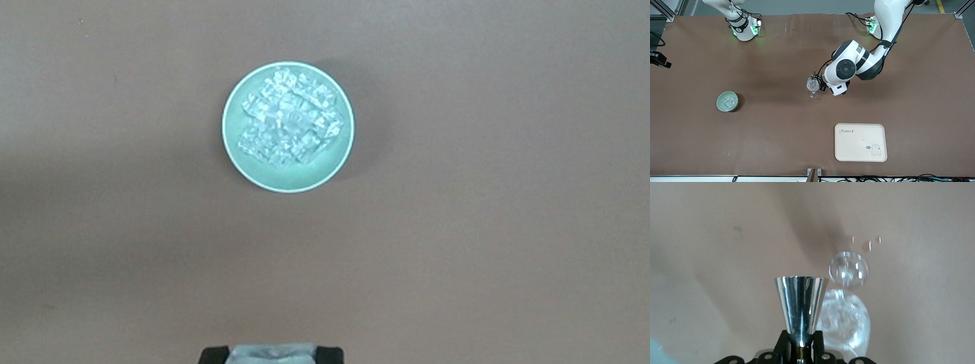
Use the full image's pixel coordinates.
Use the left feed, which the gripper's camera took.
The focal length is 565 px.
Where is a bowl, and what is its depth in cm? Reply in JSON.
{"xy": [288, 128], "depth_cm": 59.2}
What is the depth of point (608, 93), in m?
0.602
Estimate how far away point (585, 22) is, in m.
0.587
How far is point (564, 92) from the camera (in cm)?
60.3
